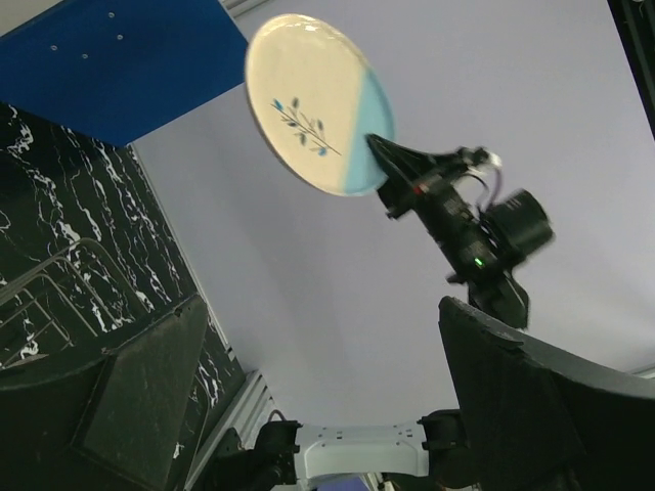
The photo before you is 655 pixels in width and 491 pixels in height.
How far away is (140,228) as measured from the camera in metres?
0.704

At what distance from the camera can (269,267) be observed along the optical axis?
0.886 m

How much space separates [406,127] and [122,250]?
1.882 ft

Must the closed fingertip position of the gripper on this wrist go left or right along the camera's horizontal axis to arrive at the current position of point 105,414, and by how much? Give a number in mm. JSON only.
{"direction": "left", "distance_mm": 43}

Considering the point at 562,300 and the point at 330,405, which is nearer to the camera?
the point at 562,300

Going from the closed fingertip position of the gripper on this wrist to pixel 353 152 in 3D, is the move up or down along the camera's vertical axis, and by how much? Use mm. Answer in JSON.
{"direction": "up", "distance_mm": 130}

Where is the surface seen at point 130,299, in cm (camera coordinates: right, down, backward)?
(-30.3, 7.6, -60.6)

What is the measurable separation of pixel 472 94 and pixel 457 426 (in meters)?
0.607

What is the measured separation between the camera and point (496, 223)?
0.460 m

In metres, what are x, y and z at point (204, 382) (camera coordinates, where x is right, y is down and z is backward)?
(-0.223, 0.237, -0.709)

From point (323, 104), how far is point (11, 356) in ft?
1.375

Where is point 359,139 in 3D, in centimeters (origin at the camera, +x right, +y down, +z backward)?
(3.6, -12.9, -46.9)

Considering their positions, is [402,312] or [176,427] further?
[402,312]

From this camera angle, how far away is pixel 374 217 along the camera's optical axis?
844mm

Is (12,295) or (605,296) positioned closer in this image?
(12,295)

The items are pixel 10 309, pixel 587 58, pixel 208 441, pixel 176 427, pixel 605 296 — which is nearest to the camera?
pixel 176 427

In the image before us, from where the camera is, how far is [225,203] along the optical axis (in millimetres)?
872

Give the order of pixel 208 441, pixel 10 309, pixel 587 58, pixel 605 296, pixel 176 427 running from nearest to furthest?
pixel 176 427
pixel 10 309
pixel 208 441
pixel 587 58
pixel 605 296

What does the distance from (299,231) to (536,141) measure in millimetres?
513

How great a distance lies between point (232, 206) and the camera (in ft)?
2.860

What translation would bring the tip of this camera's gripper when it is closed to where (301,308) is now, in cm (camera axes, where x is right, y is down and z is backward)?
(-6.0, 11.3, -74.5)

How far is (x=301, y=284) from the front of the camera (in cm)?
88.5

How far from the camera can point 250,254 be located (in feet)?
2.905

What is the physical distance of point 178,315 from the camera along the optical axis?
0.384 feet

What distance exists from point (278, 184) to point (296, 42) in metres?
0.437

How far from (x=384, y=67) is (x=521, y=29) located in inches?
10.50

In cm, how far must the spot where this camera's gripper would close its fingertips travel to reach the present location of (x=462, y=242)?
35.8
